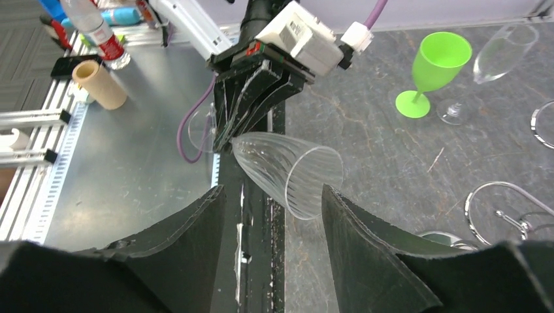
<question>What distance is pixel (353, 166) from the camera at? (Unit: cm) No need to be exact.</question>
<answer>59 cm, roughly.</answer>
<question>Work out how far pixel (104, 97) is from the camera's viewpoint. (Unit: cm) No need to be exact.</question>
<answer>Pixel (104, 97) sits about 65 cm away.</answer>
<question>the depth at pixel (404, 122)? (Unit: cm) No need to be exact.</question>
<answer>62 cm or so.</answer>
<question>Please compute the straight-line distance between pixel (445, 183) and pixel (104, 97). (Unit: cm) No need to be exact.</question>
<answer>It comes to 77 cm.</answer>
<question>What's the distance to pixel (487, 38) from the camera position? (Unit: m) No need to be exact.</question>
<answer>Estimated at 0.70 m.</answer>
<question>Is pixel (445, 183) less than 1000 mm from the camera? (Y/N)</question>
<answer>Y</answer>
